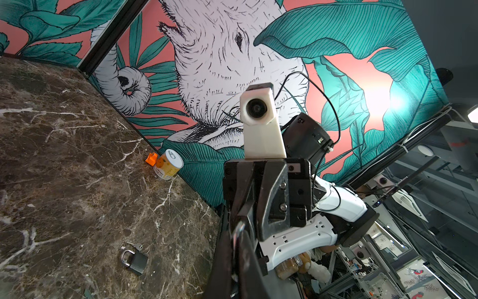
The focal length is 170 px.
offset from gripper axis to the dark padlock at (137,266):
left by 183 mm; down by 251 mm
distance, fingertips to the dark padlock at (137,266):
337 mm
